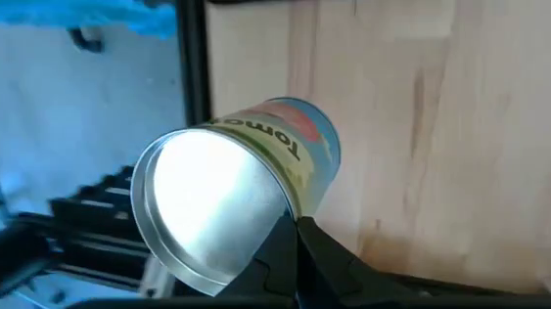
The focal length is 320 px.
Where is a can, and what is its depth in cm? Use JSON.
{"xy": [242, 169], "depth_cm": 11.9}
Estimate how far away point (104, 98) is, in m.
1.131
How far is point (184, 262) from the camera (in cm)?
13.5
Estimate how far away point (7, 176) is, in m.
1.431
